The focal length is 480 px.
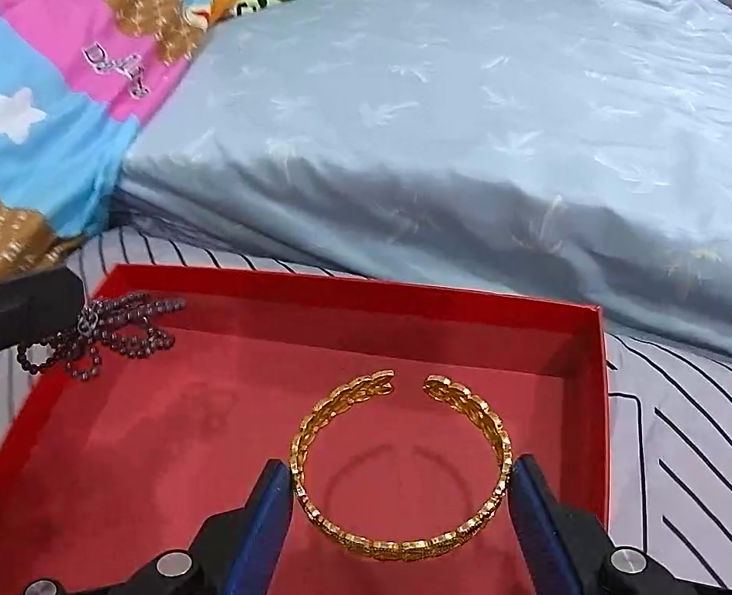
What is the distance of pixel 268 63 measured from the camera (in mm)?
460

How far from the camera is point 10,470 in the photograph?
166 millimetres

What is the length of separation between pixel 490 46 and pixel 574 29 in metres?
0.152

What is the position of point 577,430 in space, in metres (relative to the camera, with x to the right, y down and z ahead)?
(0.082, 0.050, 0.168)

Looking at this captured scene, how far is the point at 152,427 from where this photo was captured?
21.7 centimetres

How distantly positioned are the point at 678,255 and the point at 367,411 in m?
0.188

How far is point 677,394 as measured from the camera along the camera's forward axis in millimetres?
188

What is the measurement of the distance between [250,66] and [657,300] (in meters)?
0.443

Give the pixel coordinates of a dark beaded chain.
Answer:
[105, 341]

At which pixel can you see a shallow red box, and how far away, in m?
[353,287], 0.201 m

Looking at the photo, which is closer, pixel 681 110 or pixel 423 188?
pixel 423 188

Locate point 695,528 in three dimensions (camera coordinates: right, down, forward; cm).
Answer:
(13.3, 9.0, 14.4)

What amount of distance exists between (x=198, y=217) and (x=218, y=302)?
0.527ft

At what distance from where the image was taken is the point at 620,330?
262 mm

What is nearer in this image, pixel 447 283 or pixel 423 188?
pixel 423 188

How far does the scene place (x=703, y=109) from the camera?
32.6cm

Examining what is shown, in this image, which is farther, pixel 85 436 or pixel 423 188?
pixel 423 188

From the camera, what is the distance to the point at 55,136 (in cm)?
36.8

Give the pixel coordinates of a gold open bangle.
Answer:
[399, 547]

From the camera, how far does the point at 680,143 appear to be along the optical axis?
0.932 ft
